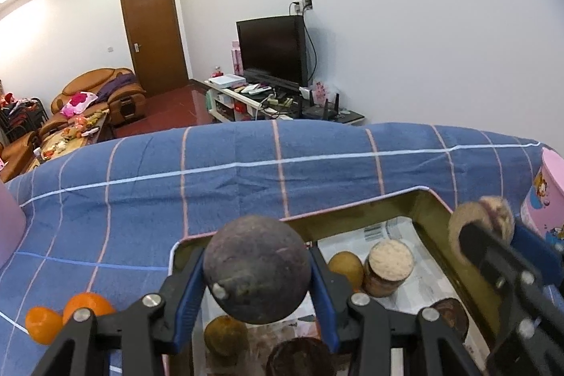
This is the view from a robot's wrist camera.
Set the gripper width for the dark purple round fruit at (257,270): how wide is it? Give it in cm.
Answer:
Something like 4.1 centimeters.
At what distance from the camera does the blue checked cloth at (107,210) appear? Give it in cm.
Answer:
That's 22.5 centimeters.
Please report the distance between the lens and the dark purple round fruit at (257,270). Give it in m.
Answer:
Approximately 0.085 meters.
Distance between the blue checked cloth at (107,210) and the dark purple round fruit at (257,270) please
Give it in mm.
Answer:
approx 211 millimeters
